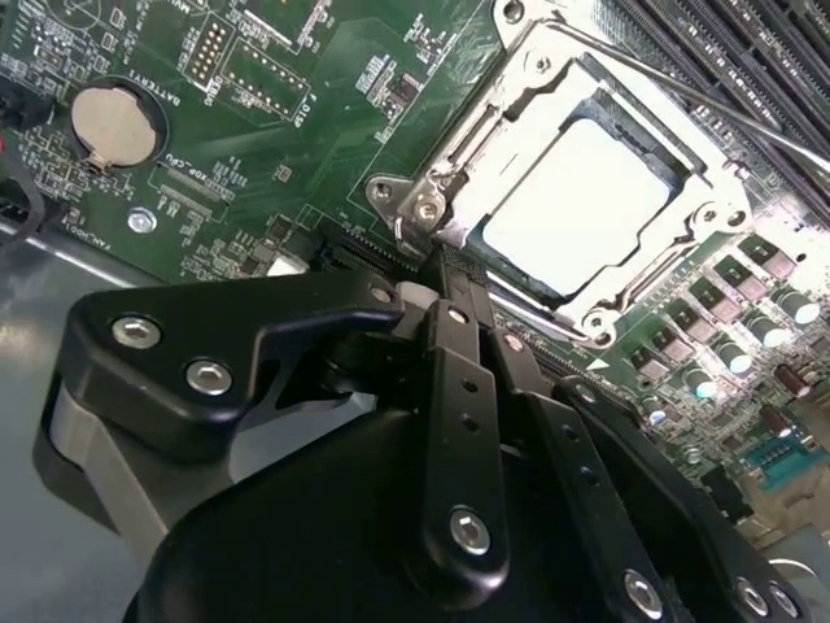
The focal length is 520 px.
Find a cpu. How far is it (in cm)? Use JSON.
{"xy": [577, 214], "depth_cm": 14.7}
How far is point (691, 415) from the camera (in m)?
0.21
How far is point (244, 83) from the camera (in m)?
0.13
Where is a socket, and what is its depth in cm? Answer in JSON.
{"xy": [610, 182], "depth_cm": 14.2}
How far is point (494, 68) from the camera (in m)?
0.13
